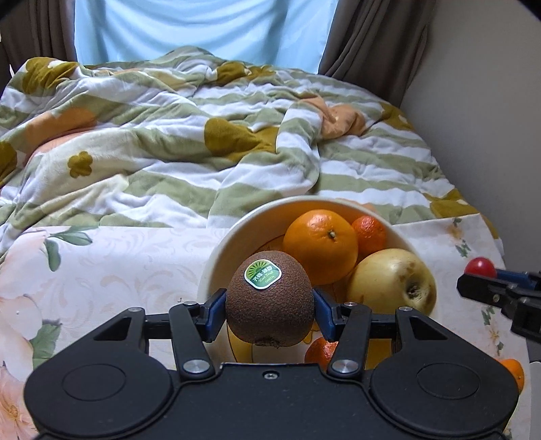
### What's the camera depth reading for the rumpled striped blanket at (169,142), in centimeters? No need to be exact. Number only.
50

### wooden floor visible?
no

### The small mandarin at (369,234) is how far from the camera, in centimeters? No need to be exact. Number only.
20

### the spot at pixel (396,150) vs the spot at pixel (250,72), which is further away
spot at pixel (250,72)

